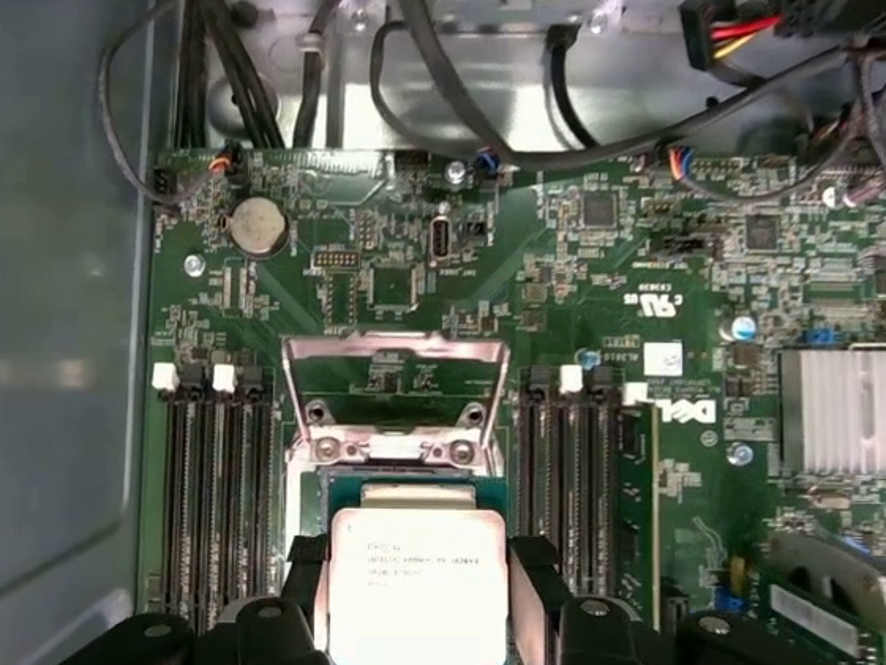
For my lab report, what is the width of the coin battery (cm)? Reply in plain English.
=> 2.3 cm wide.
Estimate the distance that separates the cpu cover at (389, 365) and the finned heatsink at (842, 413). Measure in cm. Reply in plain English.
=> About 15.4 cm.
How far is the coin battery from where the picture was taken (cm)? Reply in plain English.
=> Its depth is about 22.3 cm.
